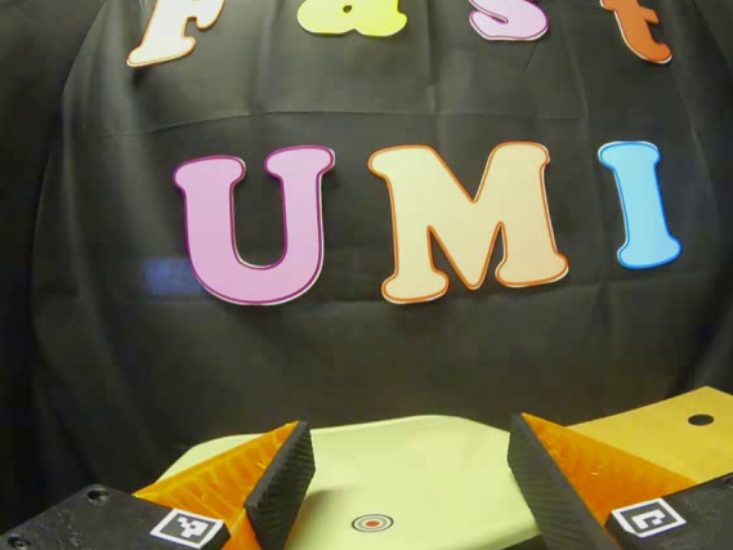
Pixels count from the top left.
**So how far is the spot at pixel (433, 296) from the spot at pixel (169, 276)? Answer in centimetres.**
46 centimeters

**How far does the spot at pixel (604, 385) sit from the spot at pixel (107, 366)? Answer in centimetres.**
99 centimeters

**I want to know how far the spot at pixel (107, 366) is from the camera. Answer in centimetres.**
69 centimeters

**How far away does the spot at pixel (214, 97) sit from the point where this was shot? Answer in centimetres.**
65 centimeters

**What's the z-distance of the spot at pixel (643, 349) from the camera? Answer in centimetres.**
69 centimeters

